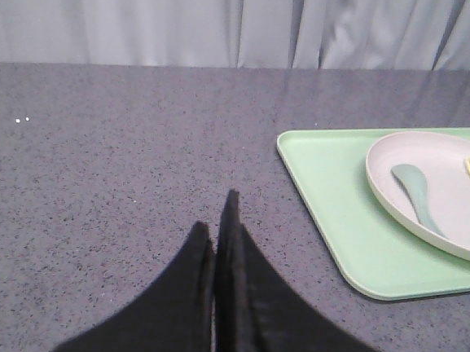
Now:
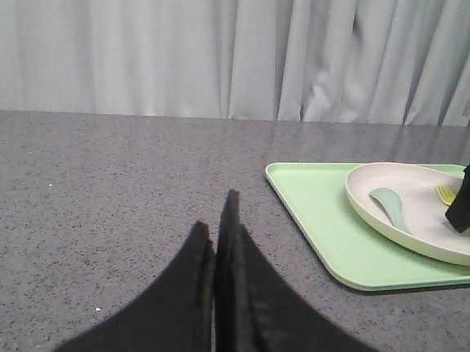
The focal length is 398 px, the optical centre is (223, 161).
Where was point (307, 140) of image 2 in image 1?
[324, 95]
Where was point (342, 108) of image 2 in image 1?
[366, 52]
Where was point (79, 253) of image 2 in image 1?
[71, 254]
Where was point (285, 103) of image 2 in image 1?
[301, 48]
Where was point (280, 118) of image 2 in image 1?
[296, 66]
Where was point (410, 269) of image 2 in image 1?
[431, 270]
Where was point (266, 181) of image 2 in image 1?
[277, 154]
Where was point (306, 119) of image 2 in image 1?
[325, 66]
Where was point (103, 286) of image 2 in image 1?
[96, 297]
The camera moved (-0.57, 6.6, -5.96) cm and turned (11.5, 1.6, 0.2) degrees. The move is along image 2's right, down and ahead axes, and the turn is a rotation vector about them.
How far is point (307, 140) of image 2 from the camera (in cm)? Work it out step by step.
In image 1: (324, 95)
Lens distortion: small
Without the rotation = (324, 95) rotated by (-11.5, -1.6, -0.2) degrees = (311, 175)
Disparity in y = 175 − 140 = 35 px
Pixels from centre = 175 − 161 = 14 px
Depth = (focal length × move down − pixels from centre × move ahead) / disparity = (398 × 6.6 − 14 × (-5.96)) / 35 = (2626.8 − (-83.44)) / 35 = 2710.24 / 35 = 77.4 cm
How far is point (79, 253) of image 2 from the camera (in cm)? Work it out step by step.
In image 1: (71, 254)
Lens distortion: small
Without the rotation = (71, 254) rotated by (-11.5, -1.6, -0.2) degrees = (47, 346)
Disparity in y = 346 − 253 = 93 px
Pixels from centre = 346 − 161 = 185 px
Depth = (focal length × move down − pixels from centre × move ahead) / disparity = (398 × 6.6 − 185 × (-5.96)) / 93 = (2626.8 − (-1102.6)) / 93 = 3729.4 / 93 = 40.1 cm
